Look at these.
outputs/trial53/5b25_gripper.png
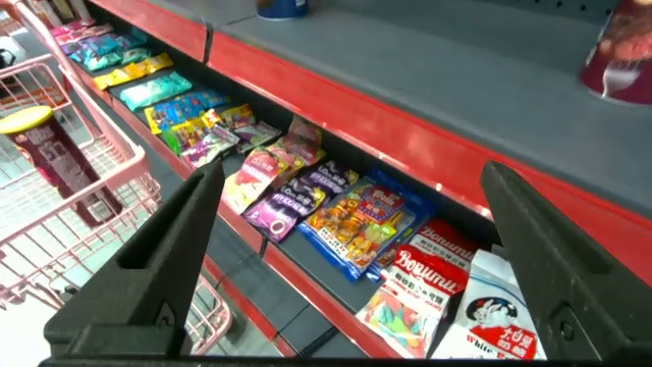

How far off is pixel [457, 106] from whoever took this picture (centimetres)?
I'd estimate 26.4cm.
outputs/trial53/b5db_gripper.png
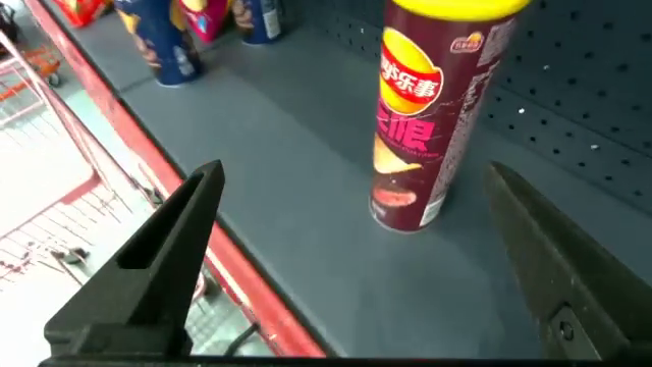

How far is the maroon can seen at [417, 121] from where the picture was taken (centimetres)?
Close to 19.8cm.
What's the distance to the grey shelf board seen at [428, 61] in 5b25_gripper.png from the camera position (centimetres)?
Maybe 32.6cm.
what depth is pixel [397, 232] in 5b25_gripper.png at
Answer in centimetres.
Estimated at 65.5cm.
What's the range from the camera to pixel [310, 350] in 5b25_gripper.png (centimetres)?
That's 92.4cm.
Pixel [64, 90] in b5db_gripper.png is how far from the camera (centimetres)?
Depth: 214.7cm.
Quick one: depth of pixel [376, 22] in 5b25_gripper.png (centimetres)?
Approximately 40.6cm.
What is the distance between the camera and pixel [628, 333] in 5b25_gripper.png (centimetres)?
About 6.6cm from the camera.
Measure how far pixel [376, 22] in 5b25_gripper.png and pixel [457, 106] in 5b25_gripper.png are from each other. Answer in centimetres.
About 20.0cm, straight-line.
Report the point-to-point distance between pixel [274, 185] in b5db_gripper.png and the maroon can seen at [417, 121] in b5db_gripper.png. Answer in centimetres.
~19.0cm
